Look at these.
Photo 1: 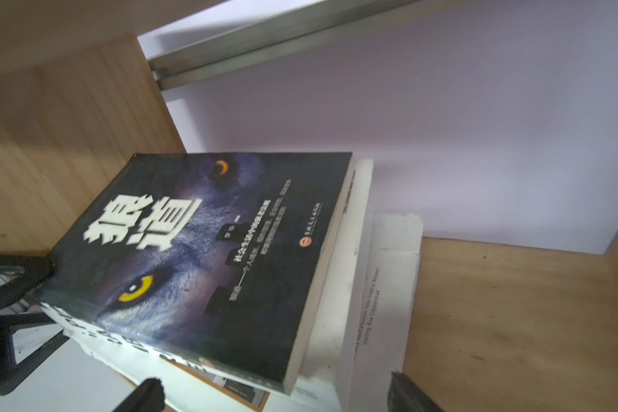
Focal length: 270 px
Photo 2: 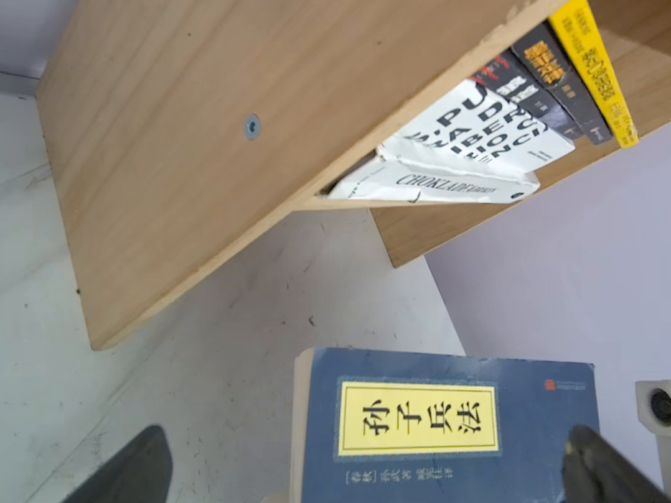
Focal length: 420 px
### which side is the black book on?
right

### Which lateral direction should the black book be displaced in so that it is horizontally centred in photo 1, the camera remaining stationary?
right

